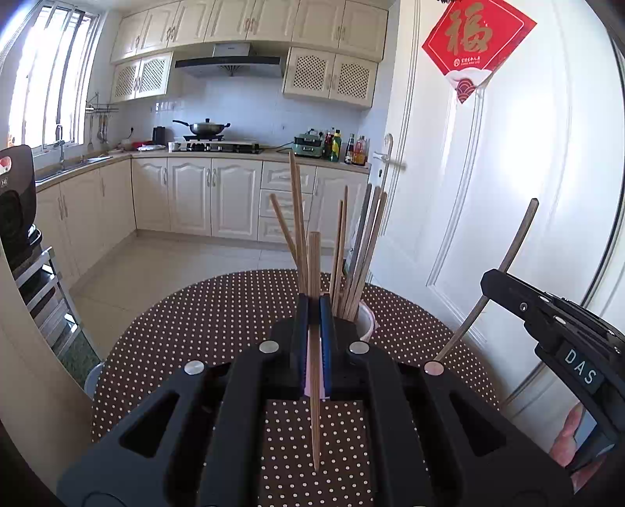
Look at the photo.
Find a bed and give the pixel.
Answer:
I'd need a view that shows the bed, and this one doesn't.
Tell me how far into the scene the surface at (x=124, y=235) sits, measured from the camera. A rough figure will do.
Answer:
5 feet
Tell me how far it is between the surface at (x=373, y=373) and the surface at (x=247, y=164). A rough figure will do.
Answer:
6 feet
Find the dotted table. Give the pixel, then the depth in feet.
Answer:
(x=203, y=312), 1 foot
